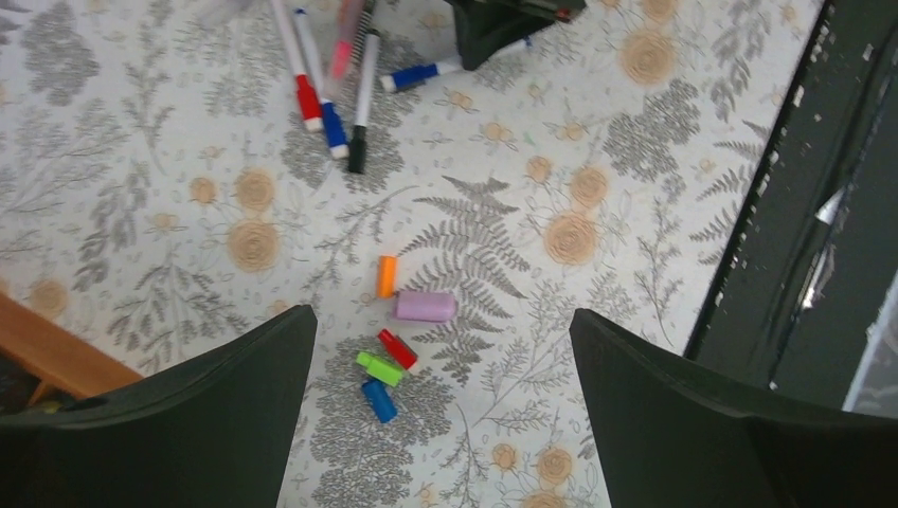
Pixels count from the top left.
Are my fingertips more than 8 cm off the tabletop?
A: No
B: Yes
B
